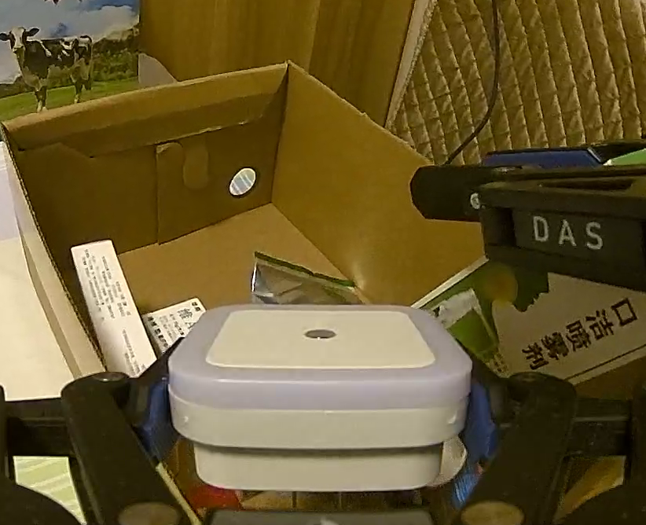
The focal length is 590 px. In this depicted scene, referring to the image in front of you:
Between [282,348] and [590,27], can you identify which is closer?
[282,348]

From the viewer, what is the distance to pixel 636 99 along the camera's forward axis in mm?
593

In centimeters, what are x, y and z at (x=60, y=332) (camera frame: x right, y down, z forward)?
(-14.3, 4.1, 29.8)

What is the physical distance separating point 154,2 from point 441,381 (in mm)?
666

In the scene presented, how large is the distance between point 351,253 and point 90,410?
13.52 inches

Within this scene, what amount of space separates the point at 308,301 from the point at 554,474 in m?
0.283

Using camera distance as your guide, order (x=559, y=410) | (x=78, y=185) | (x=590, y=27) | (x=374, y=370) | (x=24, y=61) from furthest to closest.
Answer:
(x=590, y=27) > (x=24, y=61) > (x=78, y=185) > (x=374, y=370) > (x=559, y=410)

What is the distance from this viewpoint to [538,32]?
67.9cm

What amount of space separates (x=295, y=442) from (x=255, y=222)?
1.210 ft

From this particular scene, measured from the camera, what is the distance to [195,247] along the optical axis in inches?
17.18

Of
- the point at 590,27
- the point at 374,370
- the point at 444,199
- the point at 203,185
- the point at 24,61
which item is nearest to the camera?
the point at 374,370

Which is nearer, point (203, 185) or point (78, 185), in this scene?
point (78, 185)

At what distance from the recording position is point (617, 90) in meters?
0.614

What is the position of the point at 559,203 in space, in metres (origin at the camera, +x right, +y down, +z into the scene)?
(0.051, -0.012, 0.120)

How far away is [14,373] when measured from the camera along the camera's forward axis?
327mm

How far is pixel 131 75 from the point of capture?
533mm

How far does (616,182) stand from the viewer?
0.117 meters

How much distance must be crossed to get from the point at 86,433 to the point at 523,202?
10.3 cm

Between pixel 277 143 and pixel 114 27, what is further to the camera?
pixel 114 27

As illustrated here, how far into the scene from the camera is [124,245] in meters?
0.410

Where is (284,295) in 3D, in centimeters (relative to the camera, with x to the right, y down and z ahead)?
(-2.4, 2.0, 35.5)

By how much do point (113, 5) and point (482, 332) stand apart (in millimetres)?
458

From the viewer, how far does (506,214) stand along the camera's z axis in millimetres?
139
